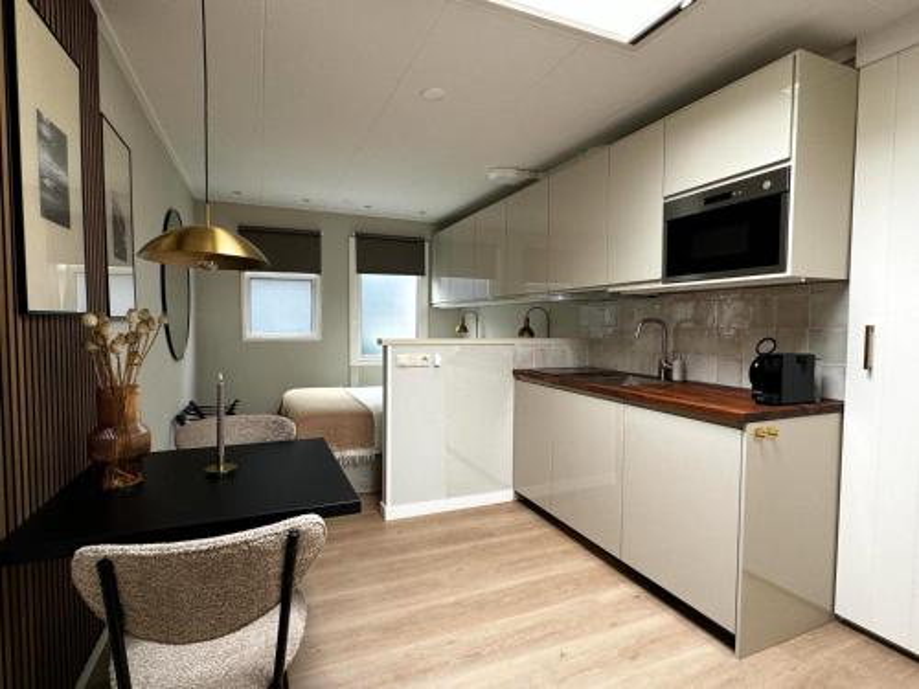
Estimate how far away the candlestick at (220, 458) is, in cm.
161.3
